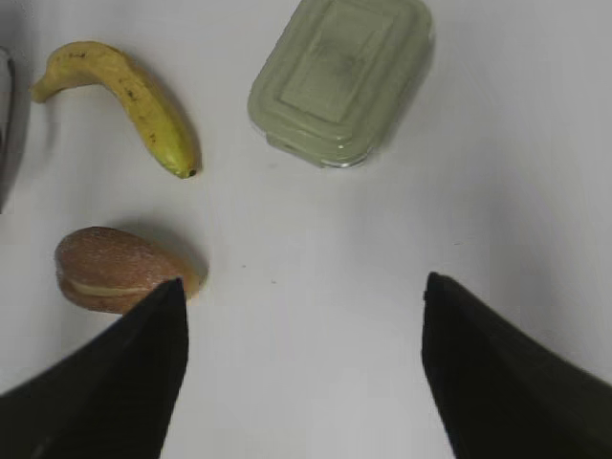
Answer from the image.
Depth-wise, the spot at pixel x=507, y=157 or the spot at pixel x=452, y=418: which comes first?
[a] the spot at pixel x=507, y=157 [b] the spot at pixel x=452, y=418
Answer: [b]
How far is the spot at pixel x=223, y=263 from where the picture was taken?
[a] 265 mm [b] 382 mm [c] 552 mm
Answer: [b]
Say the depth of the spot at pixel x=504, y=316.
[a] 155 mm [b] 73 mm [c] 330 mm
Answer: [c]
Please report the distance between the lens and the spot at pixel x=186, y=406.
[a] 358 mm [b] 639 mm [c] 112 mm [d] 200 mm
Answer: [a]
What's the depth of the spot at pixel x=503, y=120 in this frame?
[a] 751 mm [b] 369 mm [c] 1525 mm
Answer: [b]
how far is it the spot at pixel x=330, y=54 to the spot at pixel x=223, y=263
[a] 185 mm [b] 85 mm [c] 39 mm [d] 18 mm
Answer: [a]
